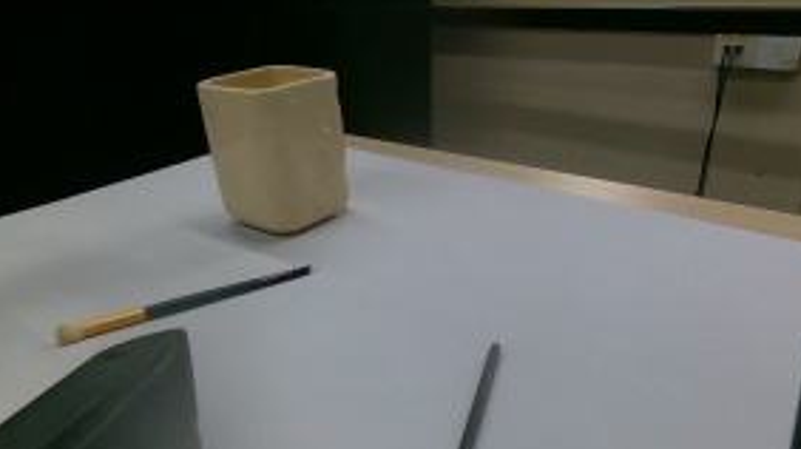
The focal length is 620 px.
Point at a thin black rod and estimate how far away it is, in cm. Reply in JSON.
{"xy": [492, 350], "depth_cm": 32.0}
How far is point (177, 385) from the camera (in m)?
0.084
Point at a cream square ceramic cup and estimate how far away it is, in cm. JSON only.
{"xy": [271, 109], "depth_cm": 42.2}
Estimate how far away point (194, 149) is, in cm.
100.7
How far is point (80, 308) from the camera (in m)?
0.395
